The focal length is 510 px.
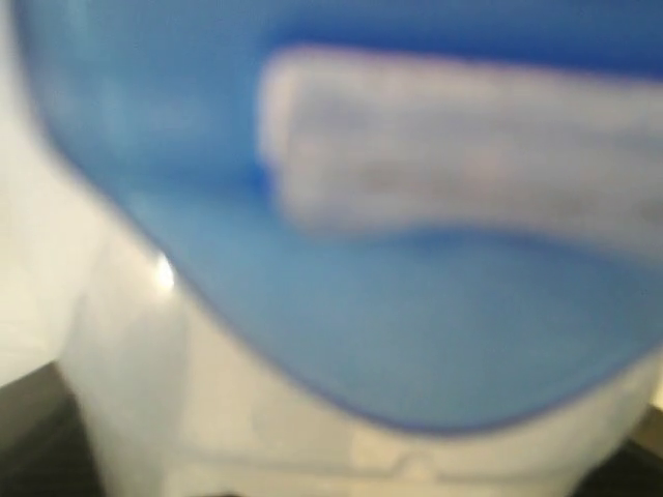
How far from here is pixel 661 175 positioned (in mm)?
231

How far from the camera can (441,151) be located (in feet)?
0.777

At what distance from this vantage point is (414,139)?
0.238m

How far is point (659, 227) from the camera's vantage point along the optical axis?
0.737 feet

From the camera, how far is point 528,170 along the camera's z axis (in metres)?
0.235
